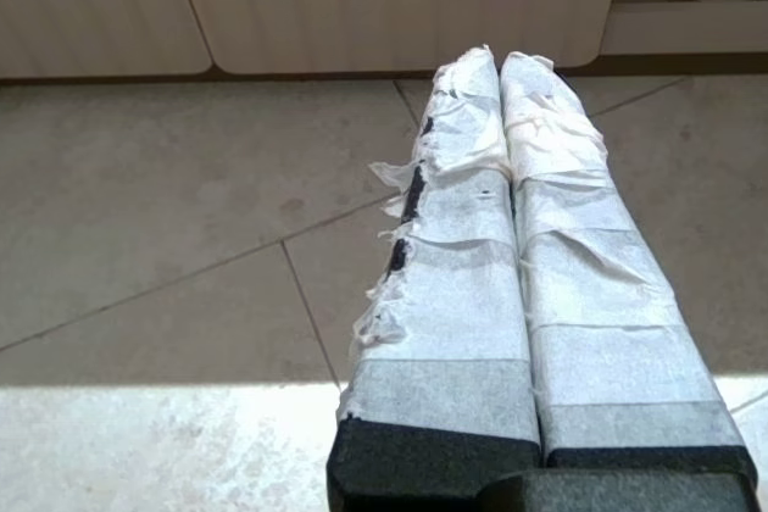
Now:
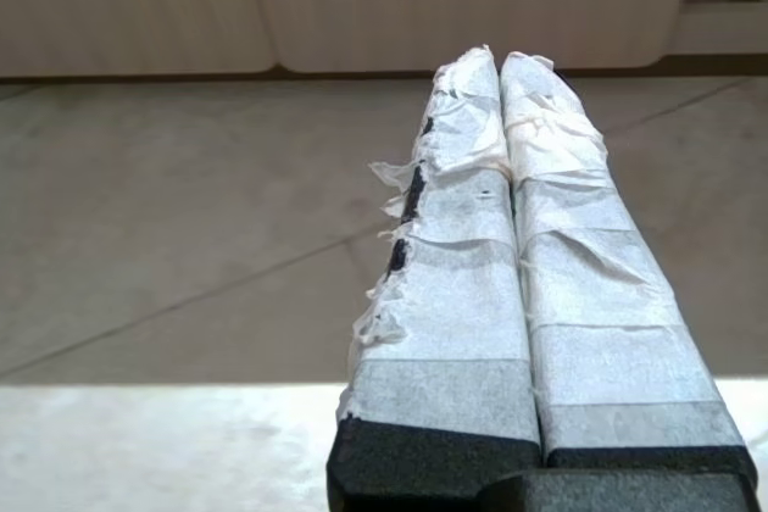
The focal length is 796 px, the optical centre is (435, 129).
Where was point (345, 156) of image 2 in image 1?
[283, 157]
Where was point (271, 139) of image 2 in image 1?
[210, 140]
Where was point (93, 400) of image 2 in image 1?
[20, 401]
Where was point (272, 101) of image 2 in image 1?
[212, 103]
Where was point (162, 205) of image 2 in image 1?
[99, 206]
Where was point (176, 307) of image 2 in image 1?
[107, 308]
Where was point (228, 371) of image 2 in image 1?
[157, 371]
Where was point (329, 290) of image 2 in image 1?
[261, 291]
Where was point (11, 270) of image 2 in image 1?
out of view
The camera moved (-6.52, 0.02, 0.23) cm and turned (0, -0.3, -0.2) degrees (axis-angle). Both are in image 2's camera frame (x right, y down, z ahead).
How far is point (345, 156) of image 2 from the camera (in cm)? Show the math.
Same point in image 1: (283, 157)
Lens distortion: small
Corrected for the turn = (283, 157) rotated by (0, 0.3, 0.2) degrees = (287, 156)
Shift in x = 287 - 345 = -58 px
Pixels from centre = 287 - 435 = -148 px
Depth = (focal length * move right - pixels from centre * move ahead) / shift = (796 * (-6.52) - (-148) * 0.23) / (-58) = (-5189.92 - (-34.04)) / (-58) = -5155.88 / (-58) = 88.9 cm
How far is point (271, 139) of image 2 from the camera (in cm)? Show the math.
Same point in image 1: (210, 140)
Lens distortion: small
Corrected for the turn = (210, 140) rotated by (0, 0.3, 0.2) degrees = (214, 139)
Shift in x = 214 - 271 = -57 px
Pixels from centre = 214 - 435 = -221 px
Depth = (focal length * move right - pixels from centre * move ahead) / shift = (796 * (-6.52) - (-221) * 0.23) / (-57) = (-5189.92 - (-50.83)) / (-57) = -5139.09 / (-57) = 90.2 cm
